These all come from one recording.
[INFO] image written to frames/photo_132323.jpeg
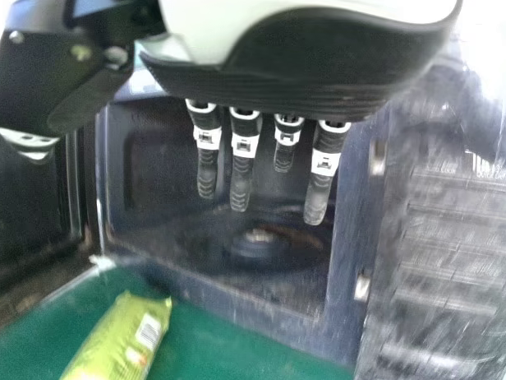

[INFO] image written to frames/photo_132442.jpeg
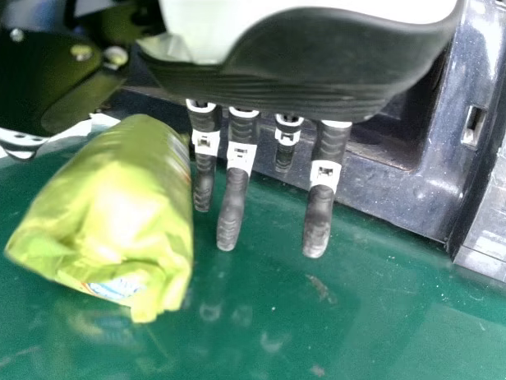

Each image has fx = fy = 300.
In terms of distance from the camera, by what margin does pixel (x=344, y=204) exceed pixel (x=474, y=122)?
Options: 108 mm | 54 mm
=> 54 mm
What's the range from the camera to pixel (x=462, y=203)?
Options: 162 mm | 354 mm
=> 162 mm
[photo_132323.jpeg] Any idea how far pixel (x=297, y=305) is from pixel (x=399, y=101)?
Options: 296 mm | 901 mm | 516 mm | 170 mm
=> 170 mm
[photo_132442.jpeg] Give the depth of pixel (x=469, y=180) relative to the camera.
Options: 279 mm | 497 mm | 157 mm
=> 157 mm
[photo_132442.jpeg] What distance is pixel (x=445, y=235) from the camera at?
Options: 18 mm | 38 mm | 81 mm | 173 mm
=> 173 mm
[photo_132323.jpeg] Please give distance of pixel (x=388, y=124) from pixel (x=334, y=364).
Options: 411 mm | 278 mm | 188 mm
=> 188 mm
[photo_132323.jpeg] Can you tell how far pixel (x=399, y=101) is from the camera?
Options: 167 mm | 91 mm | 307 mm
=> 167 mm
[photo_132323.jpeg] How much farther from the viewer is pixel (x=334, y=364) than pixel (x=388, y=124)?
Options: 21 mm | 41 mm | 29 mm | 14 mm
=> 41 mm
